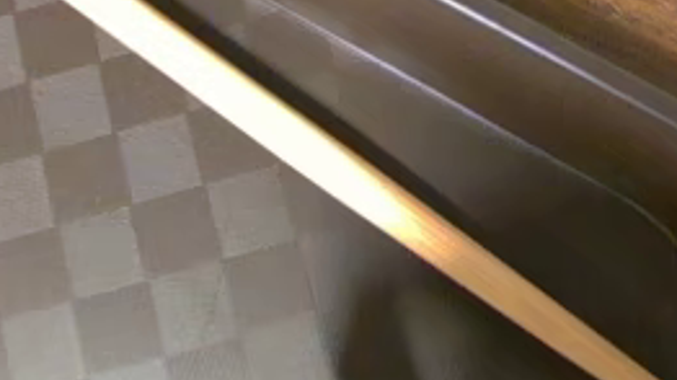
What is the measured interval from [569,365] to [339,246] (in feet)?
0.135

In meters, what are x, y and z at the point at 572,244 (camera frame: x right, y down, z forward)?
(0.037, 0.009, 0.130)

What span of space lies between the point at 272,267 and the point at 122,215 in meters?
0.027

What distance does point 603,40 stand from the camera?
0.442ft

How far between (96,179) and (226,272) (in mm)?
27

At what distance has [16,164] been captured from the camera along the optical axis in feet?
0.487

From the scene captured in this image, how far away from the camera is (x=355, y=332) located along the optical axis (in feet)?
0.442

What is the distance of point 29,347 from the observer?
14.4 centimetres

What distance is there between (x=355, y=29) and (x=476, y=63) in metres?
0.021

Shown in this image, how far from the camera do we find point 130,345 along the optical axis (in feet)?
0.463

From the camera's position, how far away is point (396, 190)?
13.6cm

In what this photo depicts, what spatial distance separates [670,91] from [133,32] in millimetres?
90

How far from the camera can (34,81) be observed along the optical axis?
0.492 feet

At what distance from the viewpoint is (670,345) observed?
0.412ft

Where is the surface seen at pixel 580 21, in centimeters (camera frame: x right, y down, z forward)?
(4.0, -2.8, 13.6)

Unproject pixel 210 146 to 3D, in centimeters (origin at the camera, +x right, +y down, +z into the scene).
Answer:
(-2.0, -0.7, 14.3)

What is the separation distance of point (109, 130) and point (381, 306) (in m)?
0.054

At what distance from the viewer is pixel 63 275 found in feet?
0.474
